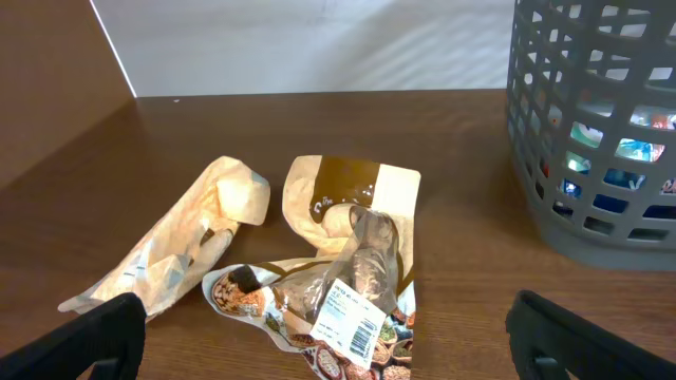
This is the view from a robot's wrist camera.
What is the depth value of the point at <471, 152> (inches)?
16.8
Depth to the point at <636, 150>, please. Measure in inches.
8.3
Range to the point at <432, 219> (inches)?
13.4
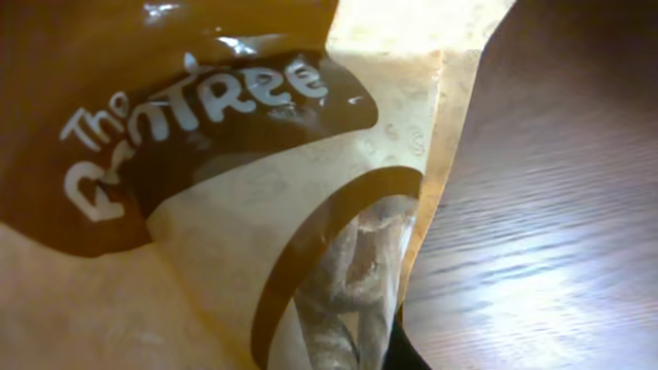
What is the depth value of the point at <624, 25> (inches)?
4.8
Depth to the point at <626, 260>, please. Measure in inches.
5.6
Range to the point at <459, 207> (inches)?
5.1
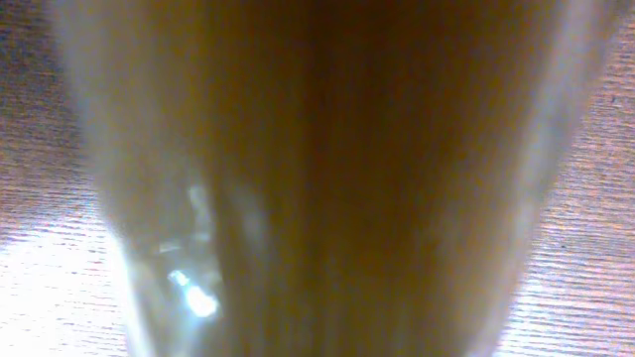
What is the depth value of the point at <101, 82> (inches)?
3.2
Depth to the point at <433, 159>, please. Measure in inches.
3.3
Range to the point at <171, 294> (inches)?
3.9
